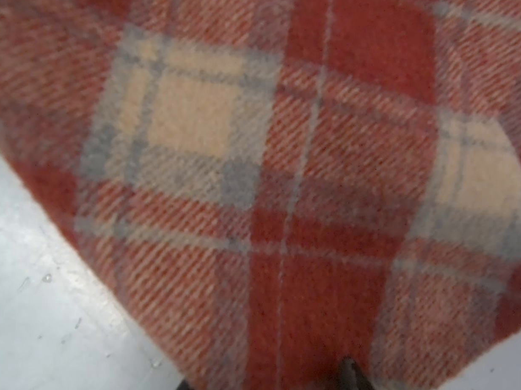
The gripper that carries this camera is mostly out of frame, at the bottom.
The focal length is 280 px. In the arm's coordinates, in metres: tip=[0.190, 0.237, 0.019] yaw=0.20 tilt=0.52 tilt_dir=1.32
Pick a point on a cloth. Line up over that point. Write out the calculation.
Cloth: pixel (340, 156)
Spot straight below the gripper: (277, 373)
Error right in the image ~ 0.017 m
Error up in the image ~ 0.067 m
Image right, in the arm's axes = (cos(yaw), sin(yaw)) = (cos(0.20), sin(0.20)) = (0.980, 0.199)
Image up, in the arm's axes = (-sin(yaw), cos(yaw)) = (-0.199, 0.980)
Move = error right * image right + error up * image up = 0.017 * (0.980, 0.199) + 0.067 * (-0.199, 0.980) = (0.003, 0.069) m
Goal = tip + move = (0.190, 0.237) + (0.003, 0.069) = (0.193, 0.306) m
Length of the move = sqrt(0.003**2 + 0.069**2) = 0.069 m
Lined up already (within 0.02 m)? 0.069 >= 0.02, so no
